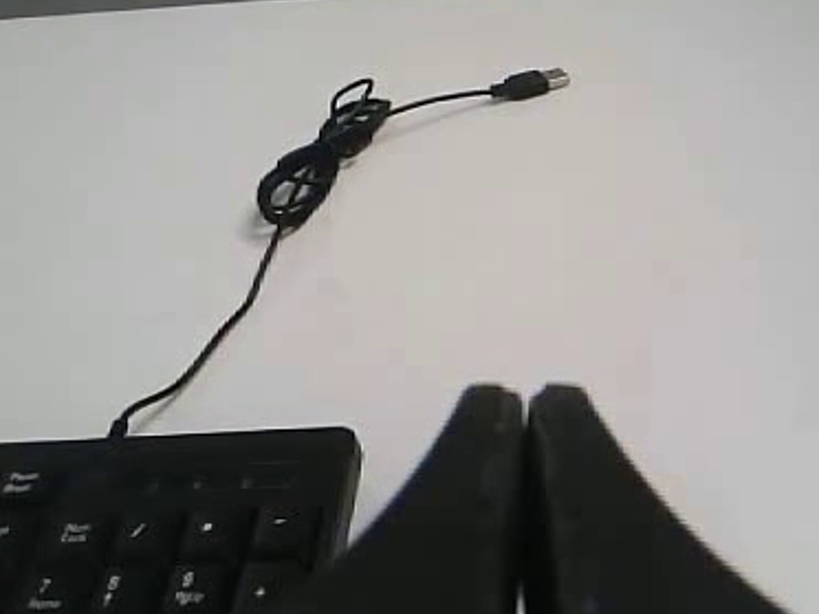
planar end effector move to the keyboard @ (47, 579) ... 120 mm to the left; 115 mm down.
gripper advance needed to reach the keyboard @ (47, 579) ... 134 mm.
